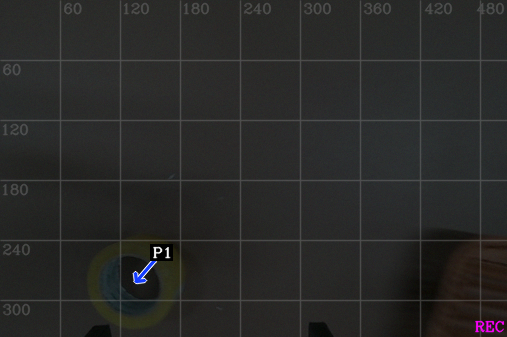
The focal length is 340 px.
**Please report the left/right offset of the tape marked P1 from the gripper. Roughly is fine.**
Left 11 centimeters.

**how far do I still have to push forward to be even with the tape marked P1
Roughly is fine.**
27 centimeters.

